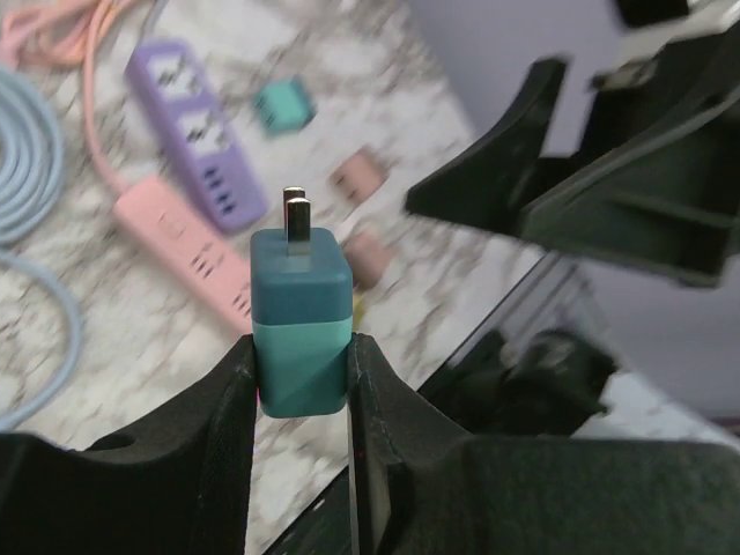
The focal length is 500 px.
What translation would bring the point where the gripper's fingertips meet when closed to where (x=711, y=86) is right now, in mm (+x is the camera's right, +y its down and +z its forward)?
(140, -88, 39)

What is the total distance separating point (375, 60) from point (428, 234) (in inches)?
8.36

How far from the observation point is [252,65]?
47.2 centimetres

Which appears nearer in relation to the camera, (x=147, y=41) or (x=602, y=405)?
(x=147, y=41)

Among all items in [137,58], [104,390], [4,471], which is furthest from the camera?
[137,58]

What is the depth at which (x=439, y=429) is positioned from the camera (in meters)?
0.081

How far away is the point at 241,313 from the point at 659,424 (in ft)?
1.083

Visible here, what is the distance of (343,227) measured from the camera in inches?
19.41

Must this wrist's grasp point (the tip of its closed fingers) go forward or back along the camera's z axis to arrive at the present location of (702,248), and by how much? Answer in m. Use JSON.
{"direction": "forward", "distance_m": 0.048}

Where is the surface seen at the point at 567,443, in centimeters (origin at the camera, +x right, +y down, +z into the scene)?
(1.3, 1.1, 3.5)

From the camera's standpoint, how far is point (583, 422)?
408mm

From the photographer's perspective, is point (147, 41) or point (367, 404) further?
point (147, 41)

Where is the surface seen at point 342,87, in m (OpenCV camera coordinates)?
(-0.030, -0.205, 0.541)

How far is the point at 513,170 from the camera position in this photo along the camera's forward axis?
0.271m

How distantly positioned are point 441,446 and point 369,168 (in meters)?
0.444

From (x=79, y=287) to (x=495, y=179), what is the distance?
28.0 centimetres

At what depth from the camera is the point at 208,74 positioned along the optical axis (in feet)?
1.441

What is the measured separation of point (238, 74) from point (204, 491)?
0.461m

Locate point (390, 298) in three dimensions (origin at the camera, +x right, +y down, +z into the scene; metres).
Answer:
(0.019, 0.022, 0.506)

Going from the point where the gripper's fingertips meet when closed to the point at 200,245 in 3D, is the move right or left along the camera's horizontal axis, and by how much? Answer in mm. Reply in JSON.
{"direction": "left", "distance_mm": 107}

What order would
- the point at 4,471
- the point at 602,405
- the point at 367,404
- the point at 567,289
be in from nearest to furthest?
1. the point at 4,471
2. the point at 367,404
3. the point at 602,405
4. the point at 567,289

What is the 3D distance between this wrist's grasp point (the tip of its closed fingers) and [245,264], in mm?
251

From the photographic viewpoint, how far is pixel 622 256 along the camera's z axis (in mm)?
191

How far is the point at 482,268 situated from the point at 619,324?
0.853 ft

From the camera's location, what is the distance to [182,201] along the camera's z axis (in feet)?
1.197

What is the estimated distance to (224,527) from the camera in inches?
3.15

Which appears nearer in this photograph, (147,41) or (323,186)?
(147,41)
